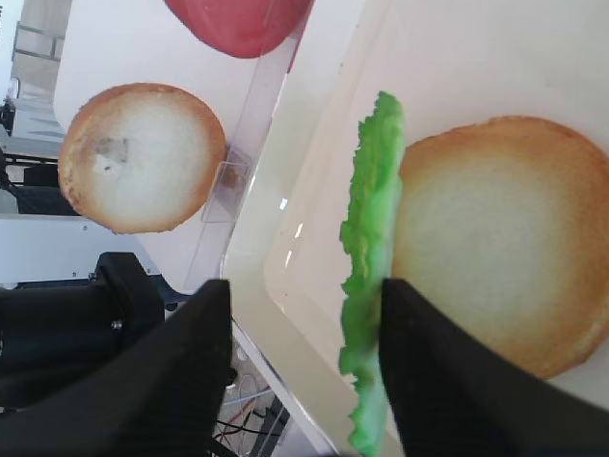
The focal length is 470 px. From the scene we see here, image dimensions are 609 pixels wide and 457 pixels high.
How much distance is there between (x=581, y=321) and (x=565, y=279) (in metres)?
0.013

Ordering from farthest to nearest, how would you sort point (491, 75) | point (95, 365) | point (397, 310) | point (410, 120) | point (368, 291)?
point (95, 365), point (410, 120), point (491, 75), point (368, 291), point (397, 310)

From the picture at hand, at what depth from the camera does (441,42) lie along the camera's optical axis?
196 millimetres

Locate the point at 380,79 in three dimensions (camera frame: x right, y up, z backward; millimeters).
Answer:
(36, 70, -220)

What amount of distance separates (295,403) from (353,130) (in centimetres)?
14.0

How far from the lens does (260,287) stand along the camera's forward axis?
282 millimetres

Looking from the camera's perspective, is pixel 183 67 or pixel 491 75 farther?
pixel 183 67

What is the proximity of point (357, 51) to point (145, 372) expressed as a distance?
0.197m

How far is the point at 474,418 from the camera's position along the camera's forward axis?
62mm

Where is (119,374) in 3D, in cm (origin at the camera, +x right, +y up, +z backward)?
(-2.9, -2.3, -7.5)

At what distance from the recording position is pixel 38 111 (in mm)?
1106

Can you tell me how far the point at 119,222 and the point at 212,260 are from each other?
64mm

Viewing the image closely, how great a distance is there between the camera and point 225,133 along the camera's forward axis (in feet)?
1.013

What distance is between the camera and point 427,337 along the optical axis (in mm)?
87

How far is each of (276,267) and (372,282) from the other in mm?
160

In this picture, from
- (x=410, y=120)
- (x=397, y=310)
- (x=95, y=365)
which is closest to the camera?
(x=397, y=310)

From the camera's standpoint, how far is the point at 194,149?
0.290m

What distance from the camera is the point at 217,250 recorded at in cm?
30.6

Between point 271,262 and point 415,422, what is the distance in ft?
0.639

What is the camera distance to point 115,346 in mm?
414

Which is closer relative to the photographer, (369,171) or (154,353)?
(154,353)

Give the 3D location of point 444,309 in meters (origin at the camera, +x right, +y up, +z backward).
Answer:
(0.053, -0.030, -0.180)
